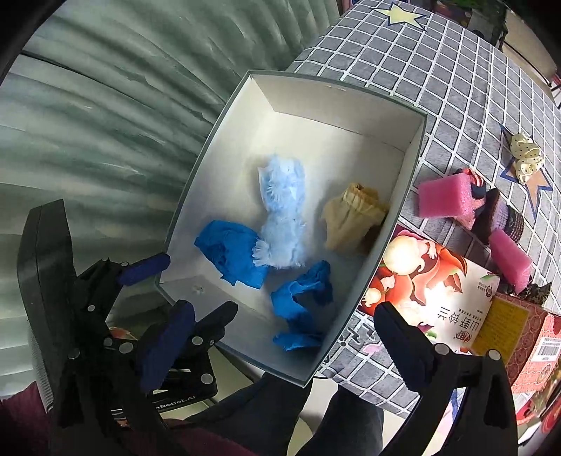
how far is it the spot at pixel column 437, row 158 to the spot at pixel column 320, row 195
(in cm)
16.9 cm
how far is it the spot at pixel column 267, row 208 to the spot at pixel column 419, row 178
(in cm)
19.4 cm
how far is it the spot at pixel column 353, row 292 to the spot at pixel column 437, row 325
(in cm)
9.7 cm
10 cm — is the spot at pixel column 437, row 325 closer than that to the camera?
no
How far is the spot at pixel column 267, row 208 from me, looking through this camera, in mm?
240 mm
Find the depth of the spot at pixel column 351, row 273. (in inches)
9.7 in
